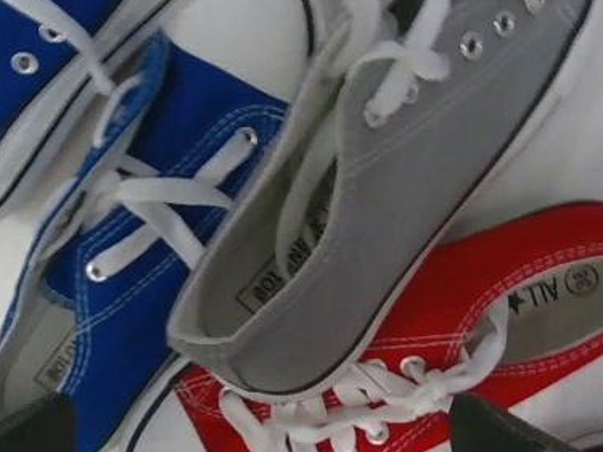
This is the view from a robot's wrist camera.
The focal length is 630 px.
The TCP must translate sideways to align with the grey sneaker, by 1.8 inches right.
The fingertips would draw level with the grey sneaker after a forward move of 3.9 inches.
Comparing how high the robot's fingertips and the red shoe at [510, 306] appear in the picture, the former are lower.
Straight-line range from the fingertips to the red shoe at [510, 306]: 5.5 inches.
